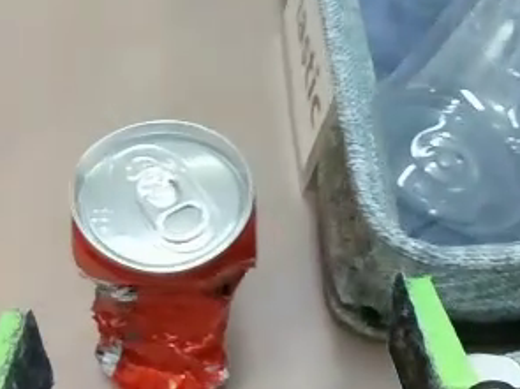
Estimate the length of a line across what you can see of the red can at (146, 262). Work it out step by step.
Physical size ≈ 5.1 cm
Edges: (76, 262), (254, 262)
Apparent size = 254 − 76 = 178 px
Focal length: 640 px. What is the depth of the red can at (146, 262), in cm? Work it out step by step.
Distance = focal length × physical size / apparent size = 640 × 5.1 / 178 = 18.3 cm
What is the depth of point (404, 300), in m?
0.13
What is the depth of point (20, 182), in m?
0.33
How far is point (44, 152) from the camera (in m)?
0.34
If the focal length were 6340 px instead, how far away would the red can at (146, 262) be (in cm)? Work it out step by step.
Distance = focal length × physical size / apparent size = 6340 × 5.1 / 178 = 181.7 cm
